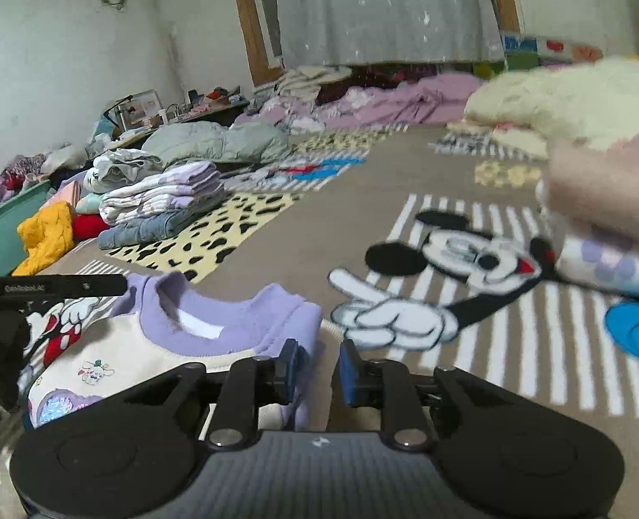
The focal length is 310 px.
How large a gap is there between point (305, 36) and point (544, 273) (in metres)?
1.684

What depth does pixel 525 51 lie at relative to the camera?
0.954 metres

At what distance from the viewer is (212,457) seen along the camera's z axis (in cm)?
4.8

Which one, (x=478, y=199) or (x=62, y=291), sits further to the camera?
(x=478, y=199)

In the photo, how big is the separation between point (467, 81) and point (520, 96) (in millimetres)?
536

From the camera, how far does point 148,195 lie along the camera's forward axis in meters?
0.515

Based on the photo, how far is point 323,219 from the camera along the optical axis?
42.1cm

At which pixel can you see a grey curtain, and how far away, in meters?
(385, 25), 1.178 meters

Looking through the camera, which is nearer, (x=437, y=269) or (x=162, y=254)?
(x=437, y=269)

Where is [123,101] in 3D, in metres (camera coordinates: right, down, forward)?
(-1.232, -1.017, 1.522)

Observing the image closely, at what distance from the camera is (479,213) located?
0.357 m

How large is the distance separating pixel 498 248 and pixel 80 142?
205.0cm

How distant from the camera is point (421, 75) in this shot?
129.6 cm

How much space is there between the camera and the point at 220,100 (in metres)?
1.742

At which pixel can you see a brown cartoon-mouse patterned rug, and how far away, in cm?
[304, 223], 42.0 cm

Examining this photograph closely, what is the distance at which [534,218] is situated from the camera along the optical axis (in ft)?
1.063

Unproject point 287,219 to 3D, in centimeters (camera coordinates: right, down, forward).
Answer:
(-4.5, -5.7, 44.3)

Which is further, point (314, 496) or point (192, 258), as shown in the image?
point (192, 258)

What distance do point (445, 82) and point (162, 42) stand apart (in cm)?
206.2
